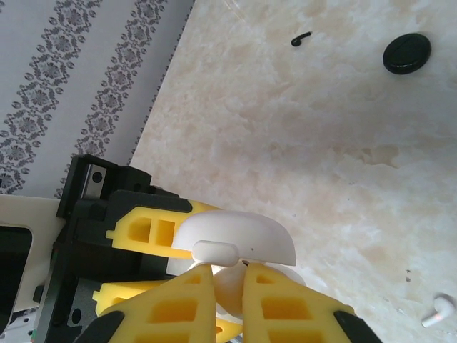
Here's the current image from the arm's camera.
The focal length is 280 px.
Robot gripper question: is the black disc more than 80 centimeters from the fingertips in a straight line? no
Down or up in the picture: which way must the earbud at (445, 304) go to end up at the black disc? up
In which horizontal direction in the image should the gripper be moved to increase its clearance from the earbud? left
